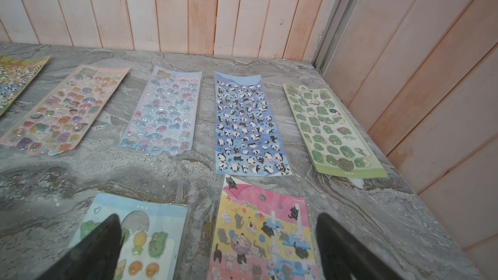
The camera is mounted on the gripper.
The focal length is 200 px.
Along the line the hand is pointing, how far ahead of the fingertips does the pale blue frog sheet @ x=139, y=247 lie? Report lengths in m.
Around 0.048m forward.
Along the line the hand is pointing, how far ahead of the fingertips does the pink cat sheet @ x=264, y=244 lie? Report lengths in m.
Around 0.056m forward.
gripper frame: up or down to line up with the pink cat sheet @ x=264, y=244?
It's down.
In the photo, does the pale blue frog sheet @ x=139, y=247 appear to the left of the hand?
yes
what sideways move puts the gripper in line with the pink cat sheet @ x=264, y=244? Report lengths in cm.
Roughly 4.2cm right.
